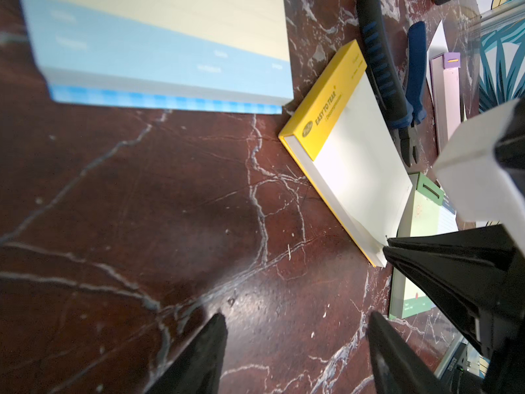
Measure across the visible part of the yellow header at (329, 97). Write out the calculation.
True size ≈ 2.4 cm
Edge pixels: (313, 86), (343, 107)
Size in pixels = √((343 − 313)² + (107 − 86)²) = 37 px
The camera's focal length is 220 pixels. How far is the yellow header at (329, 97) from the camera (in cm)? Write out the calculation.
Depth = focal length × true size / size in pixels = 220 × 2.4 / 37 = 14.3 cm
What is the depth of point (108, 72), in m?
0.066
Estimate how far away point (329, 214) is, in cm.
16.2
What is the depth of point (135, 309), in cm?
8.4
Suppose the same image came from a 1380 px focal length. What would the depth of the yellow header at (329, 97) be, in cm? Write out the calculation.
Depth = focal length × true size / size in pixels = 1380 × 2.4 / 37 = 89.5 cm
